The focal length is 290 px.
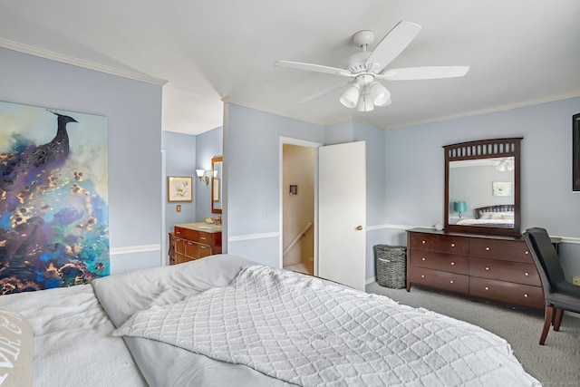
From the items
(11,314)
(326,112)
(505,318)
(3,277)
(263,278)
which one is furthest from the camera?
(326,112)

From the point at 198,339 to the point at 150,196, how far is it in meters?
2.01

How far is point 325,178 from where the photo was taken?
4141mm

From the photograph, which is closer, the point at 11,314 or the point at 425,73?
the point at 11,314

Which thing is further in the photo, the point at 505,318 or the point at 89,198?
the point at 505,318

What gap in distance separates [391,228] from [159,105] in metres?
3.61

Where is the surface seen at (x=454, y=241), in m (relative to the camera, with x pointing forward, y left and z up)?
(3.53, -2.00, -0.58)

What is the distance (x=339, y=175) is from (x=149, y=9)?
2.84m

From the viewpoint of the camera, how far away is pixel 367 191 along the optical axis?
4234mm

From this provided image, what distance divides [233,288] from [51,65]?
2.26m

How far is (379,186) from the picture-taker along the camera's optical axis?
4.48 m

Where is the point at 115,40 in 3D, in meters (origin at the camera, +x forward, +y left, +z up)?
(2.06, 1.23, 1.08)

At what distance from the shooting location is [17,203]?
2.09 m

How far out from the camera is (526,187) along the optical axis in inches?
134

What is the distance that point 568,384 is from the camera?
1.97 metres

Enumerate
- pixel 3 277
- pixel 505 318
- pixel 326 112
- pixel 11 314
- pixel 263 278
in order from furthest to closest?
pixel 326 112 → pixel 505 318 → pixel 3 277 → pixel 263 278 → pixel 11 314

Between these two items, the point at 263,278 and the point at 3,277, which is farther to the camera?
the point at 3,277

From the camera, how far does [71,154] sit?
230cm

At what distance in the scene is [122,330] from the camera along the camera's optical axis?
1.13 meters

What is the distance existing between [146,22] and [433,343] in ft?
7.44

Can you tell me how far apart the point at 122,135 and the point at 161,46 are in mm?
894

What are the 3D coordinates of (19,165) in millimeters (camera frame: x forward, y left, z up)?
(2098, 1953, 203)

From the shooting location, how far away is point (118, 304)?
4.66 ft
